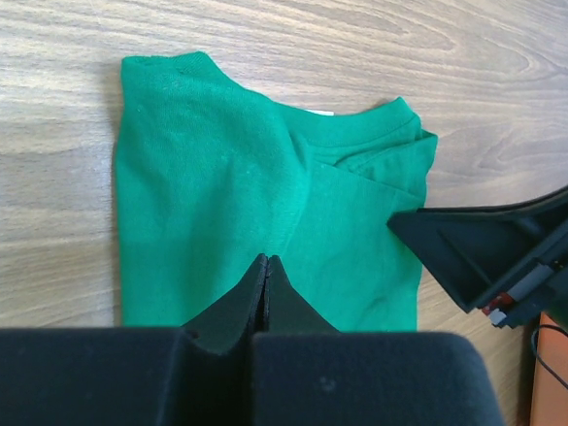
In three-dimensional space, how far apart are point (519, 193) and point (500, 156)?
about 6.7 cm

In the actual world, point (119, 217) is how far from point (216, 76)?
about 8.7 cm

how far point (402, 271) from point (134, 278)
about 19.8 cm

Give me the depth of point (402, 271).
about 29.1 cm

What distance is point (119, 217) from the camera at?
about 17.6 cm

Along the viewing direction, how far away is point (500, 156)?
about 39.6 cm

What's the range from the camera to point (134, 278)?
about 17.6 cm

How far back from the lens is point (519, 193)?
about 43.1 cm

